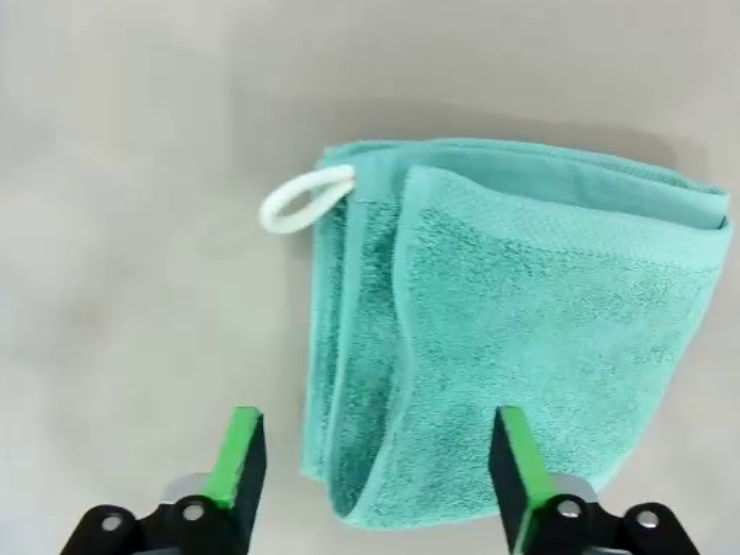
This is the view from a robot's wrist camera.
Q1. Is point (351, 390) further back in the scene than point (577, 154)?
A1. yes

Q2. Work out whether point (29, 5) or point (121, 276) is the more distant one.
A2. point (121, 276)

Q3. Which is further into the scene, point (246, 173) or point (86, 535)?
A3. point (246, 173)

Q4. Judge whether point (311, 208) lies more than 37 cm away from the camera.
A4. no

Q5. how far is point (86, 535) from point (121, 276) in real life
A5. about 15.0 cm

